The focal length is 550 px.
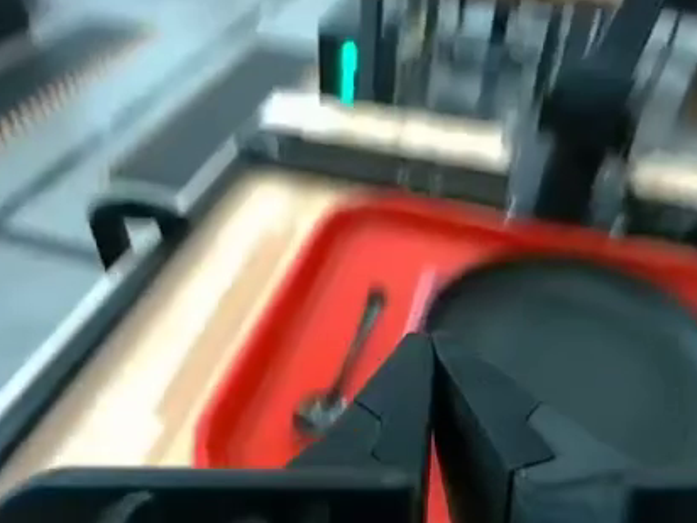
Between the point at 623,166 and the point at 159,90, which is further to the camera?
the point at 159,90

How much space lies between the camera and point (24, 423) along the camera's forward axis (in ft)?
1.32

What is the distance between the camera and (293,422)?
402mm

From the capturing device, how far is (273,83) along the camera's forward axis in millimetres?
2812

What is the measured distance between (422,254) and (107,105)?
2.49m

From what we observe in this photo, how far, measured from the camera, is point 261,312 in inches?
19.32

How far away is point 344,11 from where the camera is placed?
2.22 m

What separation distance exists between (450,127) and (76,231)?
1.60 metres

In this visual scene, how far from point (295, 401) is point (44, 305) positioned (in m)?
1.51

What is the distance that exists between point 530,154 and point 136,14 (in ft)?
11.61

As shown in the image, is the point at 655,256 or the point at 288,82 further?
the point at 288,82

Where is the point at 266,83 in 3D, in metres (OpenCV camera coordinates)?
(-0.411, -0.902, 2.811)

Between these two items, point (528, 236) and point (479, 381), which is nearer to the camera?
point (479, 381)

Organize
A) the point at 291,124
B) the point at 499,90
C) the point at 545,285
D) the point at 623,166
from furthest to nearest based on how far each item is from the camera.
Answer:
the point at 499,90, the point at 291,124, the point at 623,166, the point at 545,285

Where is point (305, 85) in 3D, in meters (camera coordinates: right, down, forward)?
(-0.214, -0.892, 2.796)

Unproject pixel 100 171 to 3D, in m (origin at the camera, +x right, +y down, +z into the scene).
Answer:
(-0.965, -0.351, 2.201)

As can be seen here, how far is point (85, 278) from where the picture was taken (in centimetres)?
175.4

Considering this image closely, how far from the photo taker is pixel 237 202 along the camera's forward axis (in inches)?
24.06

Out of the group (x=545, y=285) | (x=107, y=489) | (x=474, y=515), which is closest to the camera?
(x=107, y=489)

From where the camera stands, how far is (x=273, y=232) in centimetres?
57.4

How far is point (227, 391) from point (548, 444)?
36.7cm

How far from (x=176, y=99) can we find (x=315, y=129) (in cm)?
218.9

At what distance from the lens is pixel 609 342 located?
0.45 meters
